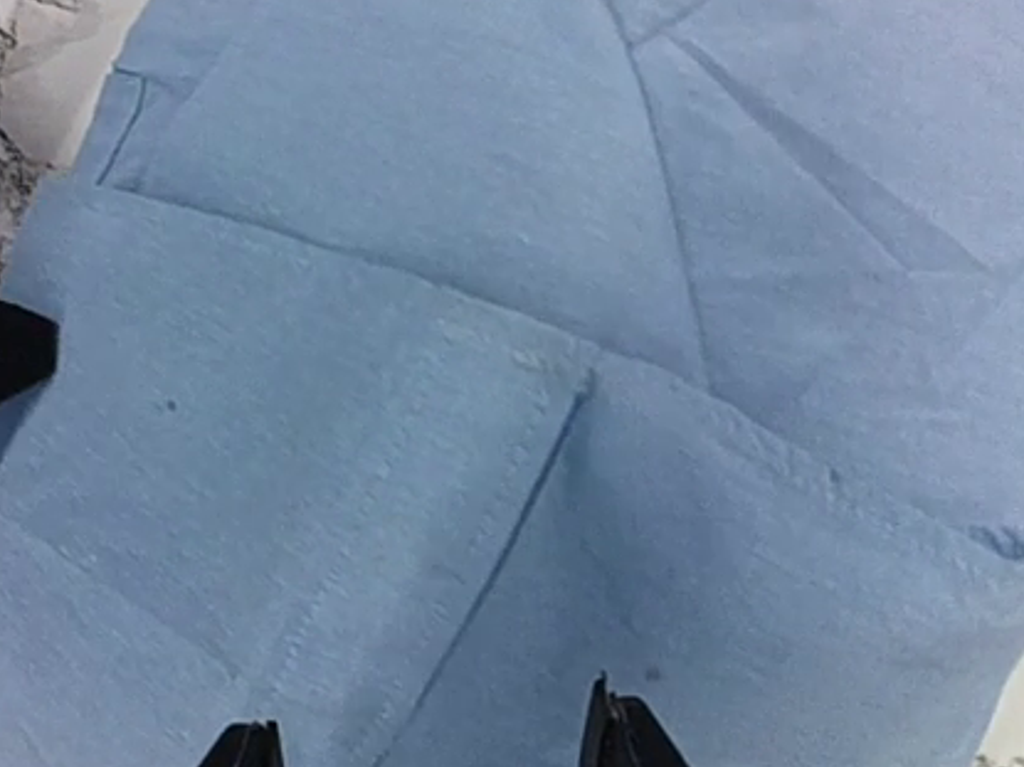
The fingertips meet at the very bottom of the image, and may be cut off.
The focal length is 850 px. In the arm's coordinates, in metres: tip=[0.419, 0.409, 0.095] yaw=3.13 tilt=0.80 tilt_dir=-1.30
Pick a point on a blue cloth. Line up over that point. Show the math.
Blue cloth: pixel (573, 250)
Spot straight below the gripper: (499, 696)
Error right in the picture ≈ 0.019 m
Error up in the picture ≈ 0.090 m
Picture right, in the arm's axes = (cos(yaw), sin(yaw)) = (cos(3.13), sin(3.13)) = (-1.000, 0.012)
Picture up, in the arm's axes = (-sin(yaw), cos(yaw)) = (-0.012, -1.000)
Move = error right × picture right + error up × picture up = 0.019 × (-1.000, 0.012) + 0.090 × (-0.012, -1.000) = (-0.020, -0.090) m
Target = tip + move = (0.419, 0.409) + (-0.020, -0.090) = (0.399, 0.319) m
Distance to move = √((-0.020)² + (-0.090)²) = 0.092 m
Lined up before the move (within 0.02 m)? 0.092 ≥ 0.02, so no
